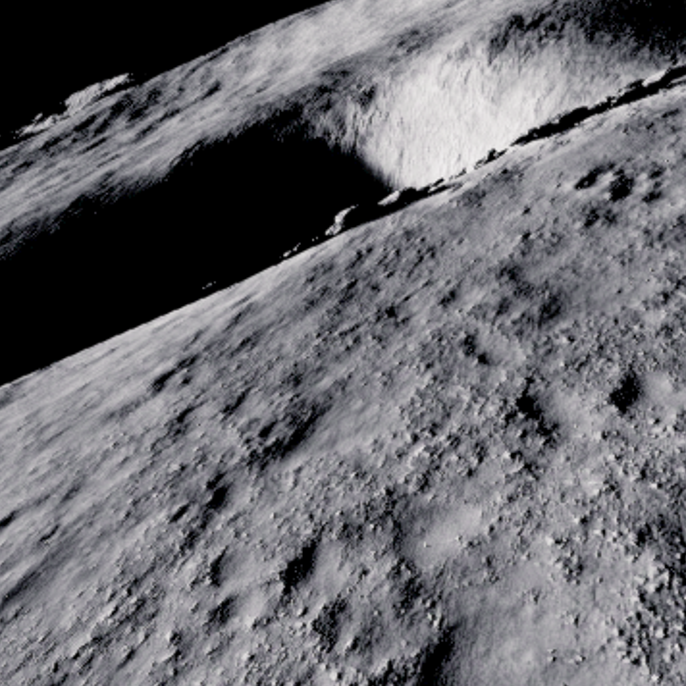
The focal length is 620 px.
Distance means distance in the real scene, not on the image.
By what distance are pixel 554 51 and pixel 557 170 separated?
66.1 metres

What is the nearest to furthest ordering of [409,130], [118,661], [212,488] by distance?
1. [118,661]
2. [212,488]
3. [409,130]

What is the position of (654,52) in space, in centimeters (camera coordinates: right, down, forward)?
(3011, -2807, 6397)

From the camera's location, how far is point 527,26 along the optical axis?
3064 inches

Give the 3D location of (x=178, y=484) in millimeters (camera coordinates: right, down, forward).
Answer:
(-2391, 2059, 8640)

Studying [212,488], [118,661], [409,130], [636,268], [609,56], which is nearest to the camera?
[118,661]

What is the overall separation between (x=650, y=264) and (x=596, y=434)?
3.87 m

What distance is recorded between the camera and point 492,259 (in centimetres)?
1162

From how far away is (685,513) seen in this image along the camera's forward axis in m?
5.52

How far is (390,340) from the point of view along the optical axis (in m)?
10.2

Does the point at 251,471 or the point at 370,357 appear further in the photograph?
the point at 370,357

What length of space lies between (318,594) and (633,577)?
284 cm

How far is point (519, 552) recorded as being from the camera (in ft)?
18.8

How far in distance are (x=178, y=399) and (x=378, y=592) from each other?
6.39 meters

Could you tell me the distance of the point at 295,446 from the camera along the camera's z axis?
334 inches

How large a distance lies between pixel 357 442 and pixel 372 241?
800 cm

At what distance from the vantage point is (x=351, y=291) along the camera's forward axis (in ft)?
41.5

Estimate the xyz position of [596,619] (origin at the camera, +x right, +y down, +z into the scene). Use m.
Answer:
(1.99, 2.21, 4.93)

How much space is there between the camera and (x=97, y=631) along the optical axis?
6618 mm

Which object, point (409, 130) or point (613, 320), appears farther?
point (409, 130)

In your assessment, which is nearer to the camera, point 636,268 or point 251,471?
point 251,471

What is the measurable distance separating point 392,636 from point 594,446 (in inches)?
115

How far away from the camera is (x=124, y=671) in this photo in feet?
19.7
